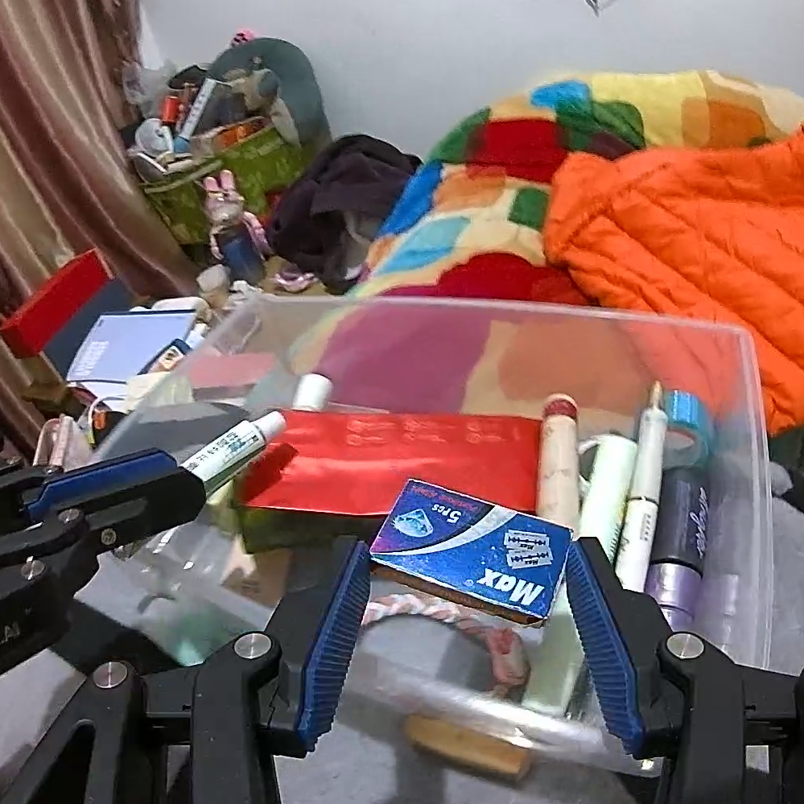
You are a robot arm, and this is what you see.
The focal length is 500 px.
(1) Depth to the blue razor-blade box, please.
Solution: approximately 12.0 cm
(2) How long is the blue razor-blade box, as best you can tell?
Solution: approximately 4.7 cm
